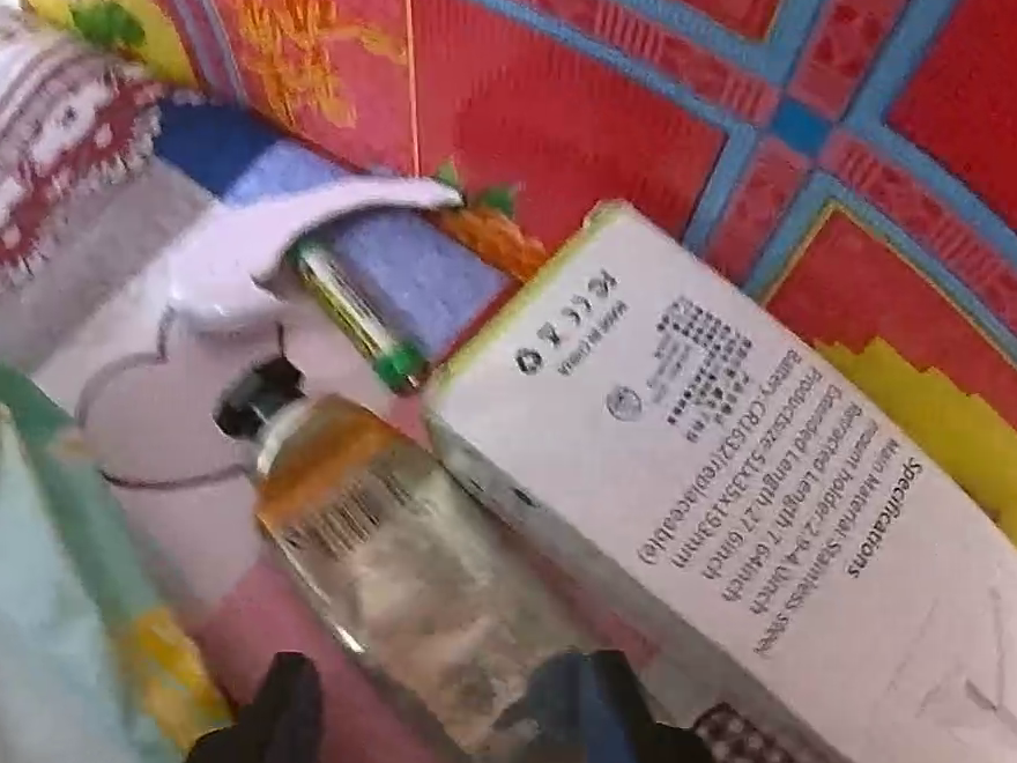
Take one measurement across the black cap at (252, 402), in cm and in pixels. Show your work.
Actual size: about 1.9 cm
Edges: (220, 430), (294, 366)
Size in the image = sqrt((294 - 220)^2 + (430 - 366)^2) = 98 px
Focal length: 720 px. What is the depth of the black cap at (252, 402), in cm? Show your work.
Depth = focal length * actual size / size in the image = 720 * 1.9 / 98 = 14.0 cm
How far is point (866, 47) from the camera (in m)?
0.063
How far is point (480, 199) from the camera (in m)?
0.143
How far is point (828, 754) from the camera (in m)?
0.095
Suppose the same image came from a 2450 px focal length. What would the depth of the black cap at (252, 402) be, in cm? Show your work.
Depth = focal length * actual size / size in the image = 2450 * 1.9 / 98 = 47.5 cm
